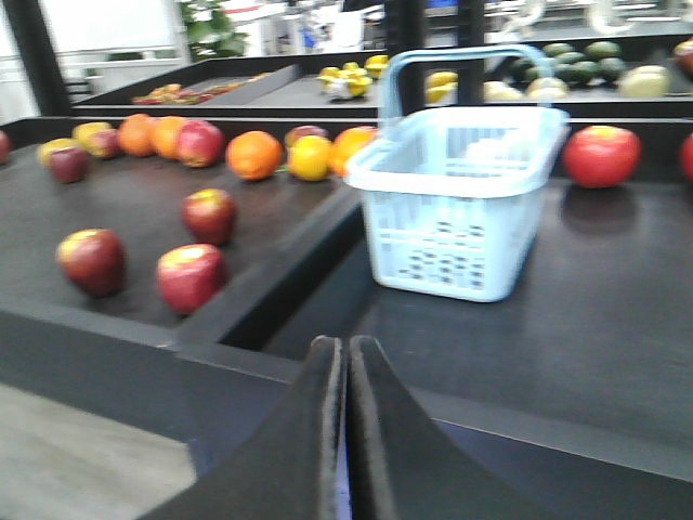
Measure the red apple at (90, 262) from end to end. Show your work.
Actual size ≈ 8.3 cm
Edge pixels: (90, 229), (90, 295)
Size in the image = 295 - 229 = 66 px
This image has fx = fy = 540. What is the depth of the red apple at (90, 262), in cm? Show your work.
Distance from the camera = focal length · actual size / size in the image = 540 · 8.3 / 66 = 67.9 cm
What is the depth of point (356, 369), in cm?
10.1
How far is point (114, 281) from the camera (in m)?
0.688
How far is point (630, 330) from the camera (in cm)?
51.5
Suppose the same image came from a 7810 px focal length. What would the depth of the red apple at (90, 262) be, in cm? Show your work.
Distance from the camera = focal length · actual size / size in the image = 7810 · 8.3 / 66 = 982.2 cm
